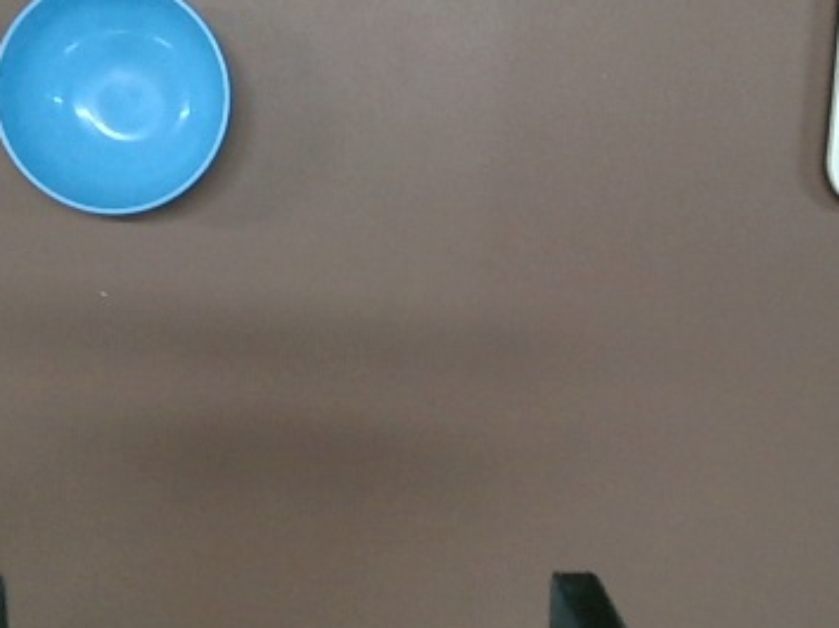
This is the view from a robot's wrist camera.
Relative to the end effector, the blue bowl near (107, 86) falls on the left.
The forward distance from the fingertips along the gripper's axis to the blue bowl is 40.2cm.
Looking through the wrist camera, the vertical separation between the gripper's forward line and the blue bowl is 12.3cm up.
